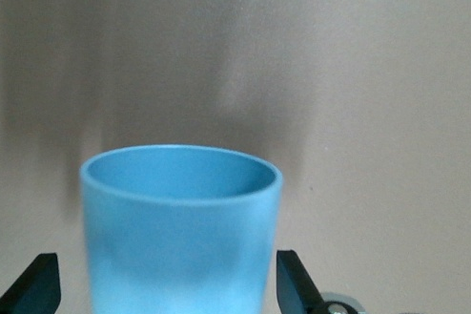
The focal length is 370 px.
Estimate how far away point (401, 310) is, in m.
0.185
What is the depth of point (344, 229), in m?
0.179
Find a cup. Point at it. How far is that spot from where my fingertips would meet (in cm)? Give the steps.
Where the fingertips would meet: at (168, 258), depth ≈ 16.4 cm
Cup: at (181, 217), depth ≈ 11.6 cm
Forward = object depth - fingertip depth = 11.6 - 16.4 = -4.8 cm
Right of the fingertips ≈ 0.7 cm
Down from the fingertips ≈ -3.0 cm
Total distance = sqrt(forward^2 + right^2 + down^2) = sqrt((-4.8)^2 + 0.7^2 + (-3.0)^2) = 5.7 cm
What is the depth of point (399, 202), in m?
0.178
